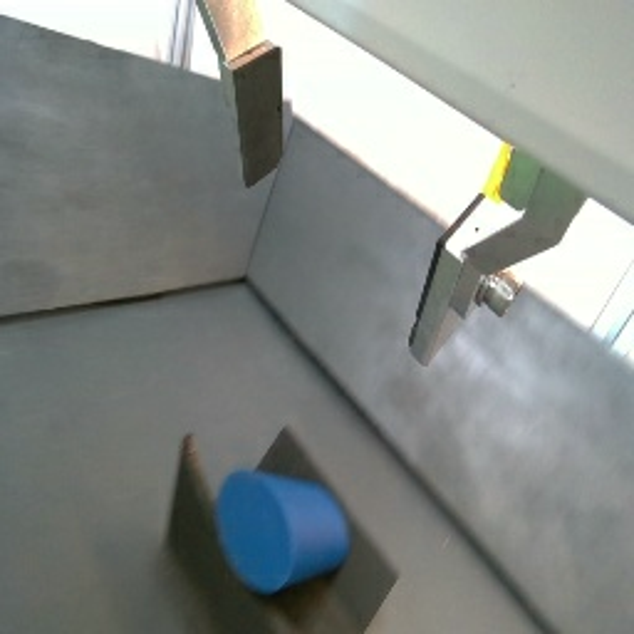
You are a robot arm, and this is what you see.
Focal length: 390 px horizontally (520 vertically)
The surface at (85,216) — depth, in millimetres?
383 mm
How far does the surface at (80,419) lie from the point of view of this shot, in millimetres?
301 mm
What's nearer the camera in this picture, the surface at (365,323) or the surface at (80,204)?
the surface at (80,204)
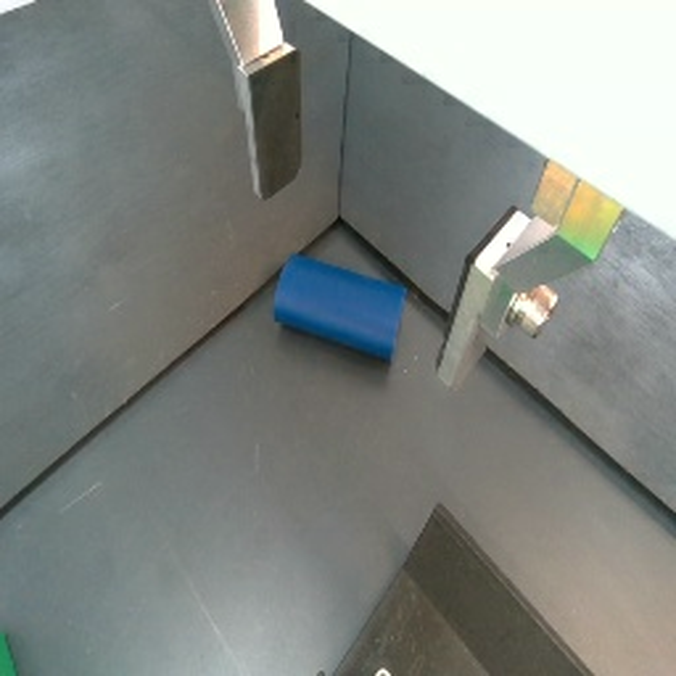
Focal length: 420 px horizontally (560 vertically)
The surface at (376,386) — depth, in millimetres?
330 mm
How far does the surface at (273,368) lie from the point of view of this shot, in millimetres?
338 mm
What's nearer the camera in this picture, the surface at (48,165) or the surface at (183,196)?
the surface at (48,165)
